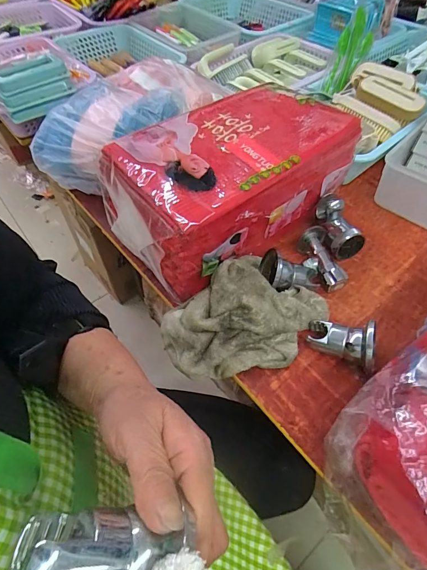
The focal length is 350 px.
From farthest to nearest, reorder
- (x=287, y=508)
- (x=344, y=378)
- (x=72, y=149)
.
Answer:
(x=72, y=149) → (x=287, y=508) → (x=344, y=378)

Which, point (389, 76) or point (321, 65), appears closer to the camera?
point (389, 76)

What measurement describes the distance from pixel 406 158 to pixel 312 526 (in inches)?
29.15

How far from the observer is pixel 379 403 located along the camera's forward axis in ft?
0.98

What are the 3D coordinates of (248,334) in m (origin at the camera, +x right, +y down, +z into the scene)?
(0.042, 0.058, 0.412)

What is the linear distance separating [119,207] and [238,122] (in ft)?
0.65

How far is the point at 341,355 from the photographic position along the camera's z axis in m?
0.41

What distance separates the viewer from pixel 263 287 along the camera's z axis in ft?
1.40

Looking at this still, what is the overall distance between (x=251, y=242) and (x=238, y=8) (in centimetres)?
101.3

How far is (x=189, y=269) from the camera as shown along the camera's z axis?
40.5 centimetres

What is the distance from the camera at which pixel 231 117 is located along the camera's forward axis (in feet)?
1.53

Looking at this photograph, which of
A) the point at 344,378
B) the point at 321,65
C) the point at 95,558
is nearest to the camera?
the point at 95,558

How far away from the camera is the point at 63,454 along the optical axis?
10.83 inches

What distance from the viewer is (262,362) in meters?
0.41

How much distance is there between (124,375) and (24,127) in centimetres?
67.1

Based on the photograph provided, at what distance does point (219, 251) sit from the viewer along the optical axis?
41.8 centimetres

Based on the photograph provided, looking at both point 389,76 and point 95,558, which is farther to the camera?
point 389,76

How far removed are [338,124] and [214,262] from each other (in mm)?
251

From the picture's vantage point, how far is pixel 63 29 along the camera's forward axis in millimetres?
935

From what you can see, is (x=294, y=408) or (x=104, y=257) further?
(x=104, y=257)

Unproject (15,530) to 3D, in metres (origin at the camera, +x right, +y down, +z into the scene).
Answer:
(-0.105, 0.129, 0.189)

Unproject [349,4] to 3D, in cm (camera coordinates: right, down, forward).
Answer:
(31.7, -65.4, 78.3)

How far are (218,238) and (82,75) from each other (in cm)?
55.5
